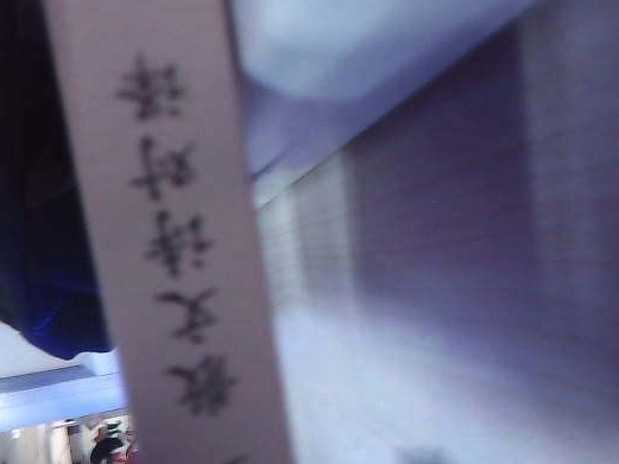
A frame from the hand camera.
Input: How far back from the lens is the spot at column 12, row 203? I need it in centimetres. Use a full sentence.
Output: Looking through the camera, the spot at column 12, row 203 is about 30 centimetres away.
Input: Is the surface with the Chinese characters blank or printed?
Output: Printed.
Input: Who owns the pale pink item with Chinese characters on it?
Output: Can't tell from the photo.
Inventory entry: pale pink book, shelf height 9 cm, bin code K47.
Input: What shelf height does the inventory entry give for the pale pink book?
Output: 9 cm
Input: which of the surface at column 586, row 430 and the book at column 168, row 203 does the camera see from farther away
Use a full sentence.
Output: Given the surface at column 586, row 430 and the book at column 168, row 203, the farther one from the lens is the surface at column 586, row 430.
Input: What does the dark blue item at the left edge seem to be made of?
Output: Probably fabric.
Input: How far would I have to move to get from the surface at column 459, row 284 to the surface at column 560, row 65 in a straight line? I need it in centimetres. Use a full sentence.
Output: A string stretched from the surface at column 459, row 284 to the surface at column 560, row 65 would measure 6 centimetres.
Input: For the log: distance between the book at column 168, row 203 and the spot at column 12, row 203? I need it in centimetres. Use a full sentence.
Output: The 3D distance between the book at column 168, row 203 and the spot at column 12, row 203 comes to 29 centimetres.
